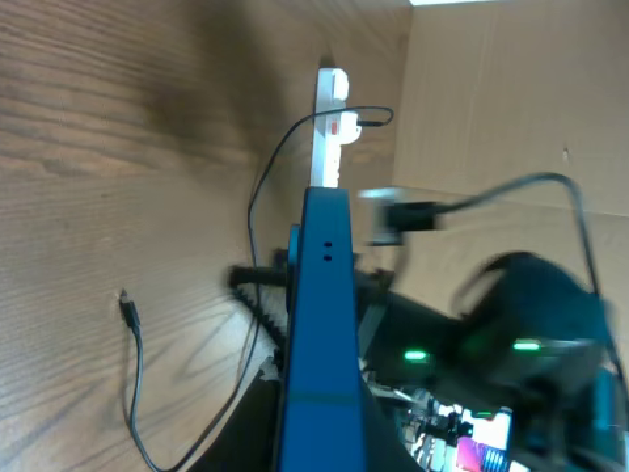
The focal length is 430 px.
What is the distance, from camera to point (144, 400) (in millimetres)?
422

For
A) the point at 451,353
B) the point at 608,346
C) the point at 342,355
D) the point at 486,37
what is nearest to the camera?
the point at 342,355

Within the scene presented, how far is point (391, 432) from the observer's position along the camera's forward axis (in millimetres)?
65

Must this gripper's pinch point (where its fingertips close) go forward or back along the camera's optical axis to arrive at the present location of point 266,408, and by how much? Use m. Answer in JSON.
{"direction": "back", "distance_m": 0.024}

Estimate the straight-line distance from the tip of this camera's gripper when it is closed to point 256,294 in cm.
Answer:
19.1

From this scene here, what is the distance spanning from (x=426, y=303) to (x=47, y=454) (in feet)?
2.830

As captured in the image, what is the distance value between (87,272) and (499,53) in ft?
2.932

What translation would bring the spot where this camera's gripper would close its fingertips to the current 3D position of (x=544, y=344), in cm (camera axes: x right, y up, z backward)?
(11.7, -2.1, -11.8)

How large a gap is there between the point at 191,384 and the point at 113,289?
17.6 centimetres

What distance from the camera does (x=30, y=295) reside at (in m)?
0.302

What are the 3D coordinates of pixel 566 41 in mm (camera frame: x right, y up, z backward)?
(498, 384, -833)

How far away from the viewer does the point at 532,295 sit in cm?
22.5

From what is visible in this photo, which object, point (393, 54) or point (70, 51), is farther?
point (393, 54)

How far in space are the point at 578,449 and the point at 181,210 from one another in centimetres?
36.9

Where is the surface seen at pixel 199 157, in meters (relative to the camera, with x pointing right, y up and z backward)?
(-0.116, 0.079, -0.432)

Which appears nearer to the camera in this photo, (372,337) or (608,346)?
(608,346)

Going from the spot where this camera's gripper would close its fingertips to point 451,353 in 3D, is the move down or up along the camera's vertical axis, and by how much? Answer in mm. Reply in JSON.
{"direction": "down", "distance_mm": 42}

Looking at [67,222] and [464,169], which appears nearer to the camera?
[67,222]

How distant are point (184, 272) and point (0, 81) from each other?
23.2cm

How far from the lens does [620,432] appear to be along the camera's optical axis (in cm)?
25.6

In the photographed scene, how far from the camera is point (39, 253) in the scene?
304 mm

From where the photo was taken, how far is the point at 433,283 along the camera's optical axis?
103.1 cm

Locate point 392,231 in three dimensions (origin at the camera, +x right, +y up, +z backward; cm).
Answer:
(5.3, 0.3, -28.9)

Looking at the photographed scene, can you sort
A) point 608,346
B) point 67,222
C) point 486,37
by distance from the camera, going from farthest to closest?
point 486,37 → point 67,222 → point 608,346

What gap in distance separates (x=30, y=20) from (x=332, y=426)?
32.3 centimetres

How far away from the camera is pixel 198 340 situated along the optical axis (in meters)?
0.482

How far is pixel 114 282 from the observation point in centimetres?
36.6
